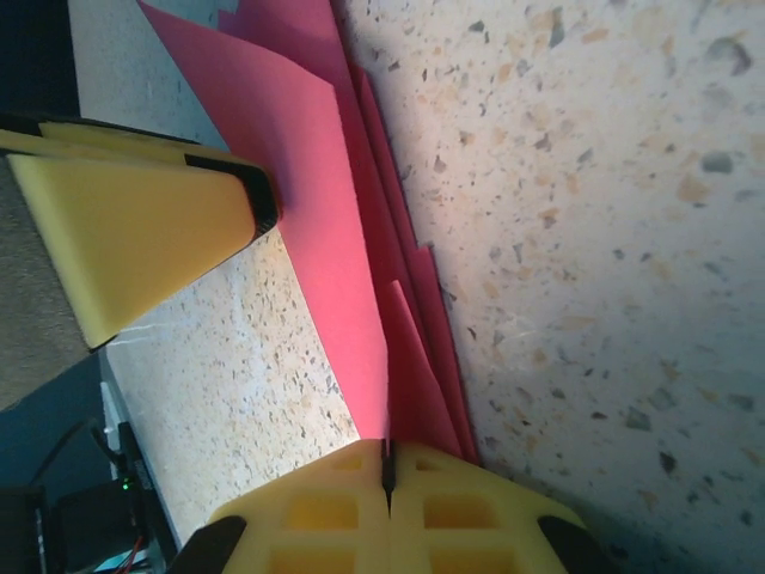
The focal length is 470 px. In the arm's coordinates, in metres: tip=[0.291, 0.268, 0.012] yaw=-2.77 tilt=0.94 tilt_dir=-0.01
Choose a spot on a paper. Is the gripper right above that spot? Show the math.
Paper: at (322, 191)
Going straight down, the gripper lands at: (417, 454)
Offset right in the image ≈ -0.025 m
Offset up in the image ≈ 0.054 m
Image right, in the arm's axes = (cos(yaw), sin(yaw)) = (cos(-2.77), sin(-2.77)) = (-0.932, -0.363)
Image up, in the arm's axes = (-sin(yaw), cos(yaw)) = (0.363, -0.932)
Move = offset right · image right + offset up · image up = -0.025 · (-0.932, -0.363) + 0.054 · (0.363, -0.932) = (0.043, -0.041) m
Goal = tip + move = (0.291, 0.268) + (0.043, -0.041) = (0.334, 0.227) m
Length of the move = √(0.043² + (-0.041)²) = 0.059 m
Lined up (within 0.02 m)? 0.059 ≥ 0.02, so no
